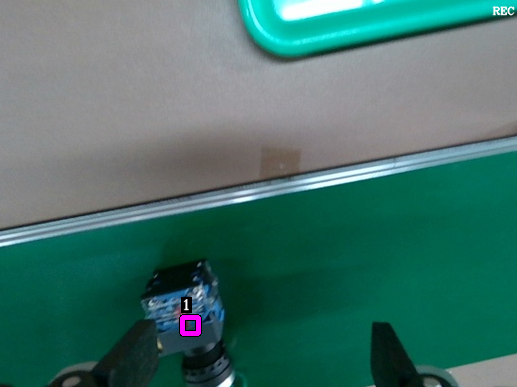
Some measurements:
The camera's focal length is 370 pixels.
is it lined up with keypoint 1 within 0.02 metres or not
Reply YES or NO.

NO

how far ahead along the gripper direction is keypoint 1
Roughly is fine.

approx. 0.03 metres

